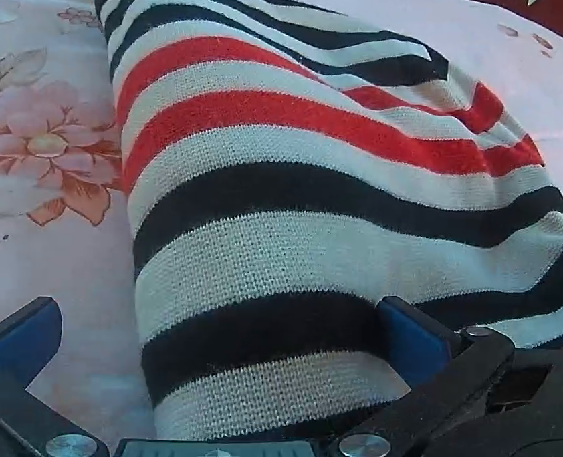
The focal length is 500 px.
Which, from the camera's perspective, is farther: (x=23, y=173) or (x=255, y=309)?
(x=23, y=173)

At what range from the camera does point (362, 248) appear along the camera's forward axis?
14.5 centimetres

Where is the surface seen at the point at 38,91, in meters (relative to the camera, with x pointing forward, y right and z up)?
(0.225, -0.122, 0.068)

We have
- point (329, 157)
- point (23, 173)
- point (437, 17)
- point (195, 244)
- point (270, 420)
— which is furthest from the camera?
point (437, 17)

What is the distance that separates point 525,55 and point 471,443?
1.903ft

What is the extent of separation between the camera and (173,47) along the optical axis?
182 millimetres

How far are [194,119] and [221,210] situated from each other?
3.8 cm

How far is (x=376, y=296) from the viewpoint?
139 millimetres

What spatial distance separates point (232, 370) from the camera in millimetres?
116

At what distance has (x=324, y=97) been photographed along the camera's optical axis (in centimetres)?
18.2

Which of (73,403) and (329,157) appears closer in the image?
(73,403)

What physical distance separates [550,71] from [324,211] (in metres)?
0.522

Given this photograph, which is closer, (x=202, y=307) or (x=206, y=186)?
(x=202, y=307)

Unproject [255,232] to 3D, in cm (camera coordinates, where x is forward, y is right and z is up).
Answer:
(13.3, -0.7, -0.1)

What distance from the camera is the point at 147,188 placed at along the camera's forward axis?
0.510ft

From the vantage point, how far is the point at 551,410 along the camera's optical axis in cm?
6.9

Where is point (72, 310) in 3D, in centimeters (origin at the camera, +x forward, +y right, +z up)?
(15.8, -7.0, -2.9)

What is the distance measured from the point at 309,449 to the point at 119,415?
0.300 feet

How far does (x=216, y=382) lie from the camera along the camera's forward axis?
0.115 metres

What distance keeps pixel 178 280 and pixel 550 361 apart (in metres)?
0.093

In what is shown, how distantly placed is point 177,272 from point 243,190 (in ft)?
0.101

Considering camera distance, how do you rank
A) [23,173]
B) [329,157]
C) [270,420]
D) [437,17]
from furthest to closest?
[437,17] > [23,173] > [329,157] > [270,420]

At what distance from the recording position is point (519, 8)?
3.777 ft
